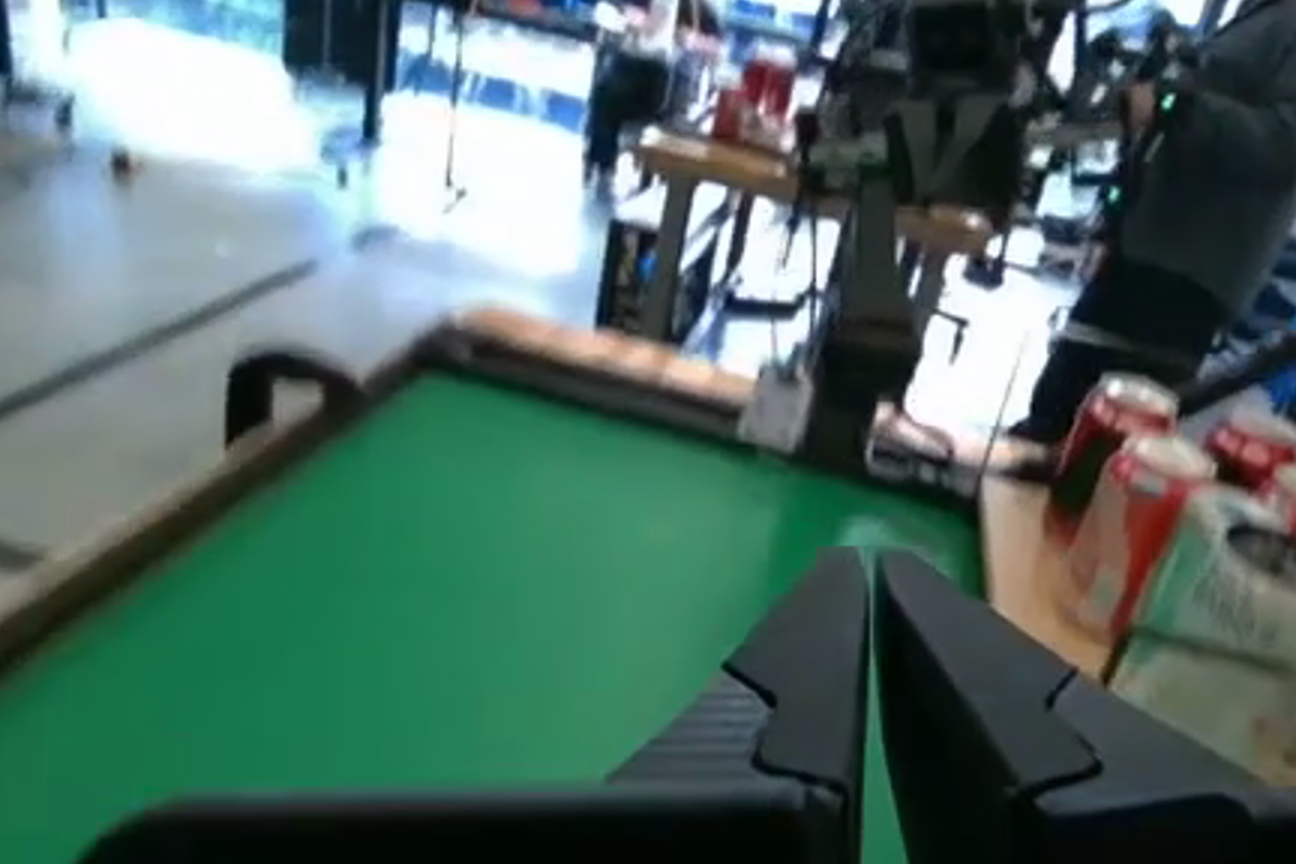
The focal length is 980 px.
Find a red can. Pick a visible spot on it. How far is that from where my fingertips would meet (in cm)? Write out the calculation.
Where the fingertips would meet: pixel (866, 596), depth ≈ 11.0 cm
Red can: pixel (1159, 472), depth ≈ 56.8 cm
Ahead = object depth − fingertip depth = 56.8 − 11.0 = 45.8 cm
Right of the fingertips ≈ 21.4 cm
Down from the fingertips ≈ 0.8 cm
Straight-line distance = √(ahead² + right² + down²) = √(45.8² + 21.4² + 0.8²) = 50.6 cm
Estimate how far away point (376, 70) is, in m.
4.206
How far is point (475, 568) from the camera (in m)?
0.621
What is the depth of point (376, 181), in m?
4.084
